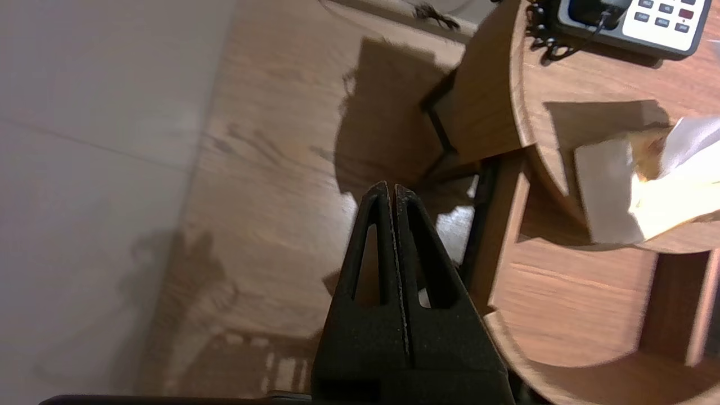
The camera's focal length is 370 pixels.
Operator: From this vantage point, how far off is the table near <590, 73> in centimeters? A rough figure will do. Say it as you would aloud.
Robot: Thirty-six centimetres
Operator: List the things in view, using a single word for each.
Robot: gripper, floor, wall, table, keypad, cable, shadow
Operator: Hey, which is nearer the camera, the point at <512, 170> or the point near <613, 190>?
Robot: The point near <613, 190>
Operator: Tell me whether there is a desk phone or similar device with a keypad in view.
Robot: Yes, a device with a keypad sits at the top right.
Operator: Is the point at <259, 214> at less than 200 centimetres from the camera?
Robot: Yes
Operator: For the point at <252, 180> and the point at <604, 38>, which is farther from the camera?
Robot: The point at <252, 180>
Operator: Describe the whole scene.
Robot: A black two-fingered gripper points into an indoor scene with a wood-look floor and a pale wall on the left. On the right is a curved wooden table with an open drawer or compartment, holding a device with buttons and some crumpled white and brown paper-like material. Shadows fall across the floor and wall.
